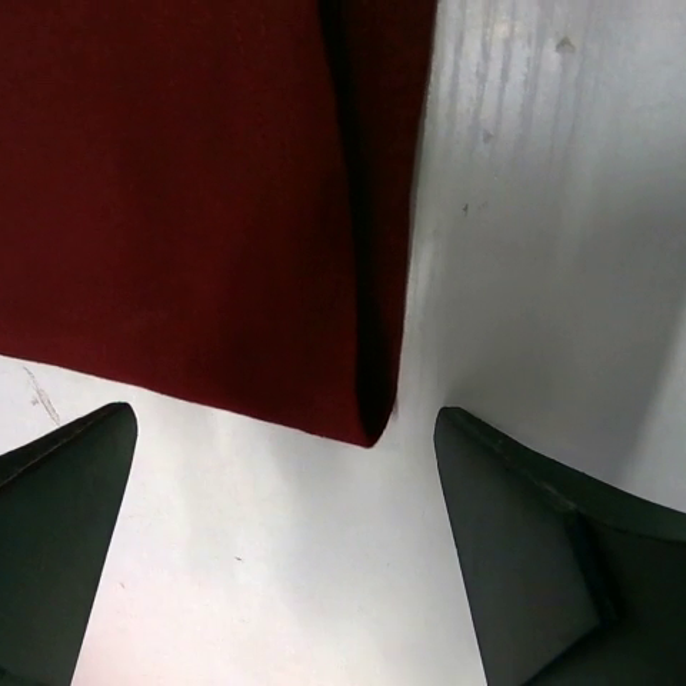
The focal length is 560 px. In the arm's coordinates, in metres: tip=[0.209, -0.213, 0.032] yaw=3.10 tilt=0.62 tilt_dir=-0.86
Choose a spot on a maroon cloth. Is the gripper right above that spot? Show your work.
Maroon cloth: pixel (150, 193)
Spot straight below the gripper: (307, 391)
Gap right in the image: about -0.048 m
Gap up in the image: about 0.052 m
Image right, in the arm's axes = (cos(yaw), sin(yaw)) = (cos(3.10), sin(3.10)) = (-0.999, 0.042)
Image up, in the arm's axes = (-sin(yaw), cos(yaw)) = (-0.042, -0.999)
Move = gap right * image right + gap up * image up = -0.048 * (-0.999, 0.042) + 0.052 * (-0.042, -0.999) = (0.046, -0.054) m
Goal = tip + move = (0.209, -0.213) + (0.046, -0.054) = (0.255, -0.267) m
Length of the move = sqrt(0.046^2 + (-0.054)^2) = 0.071 m
Lined up (within 0.02 m)? 0.071 >= 0.02, so no
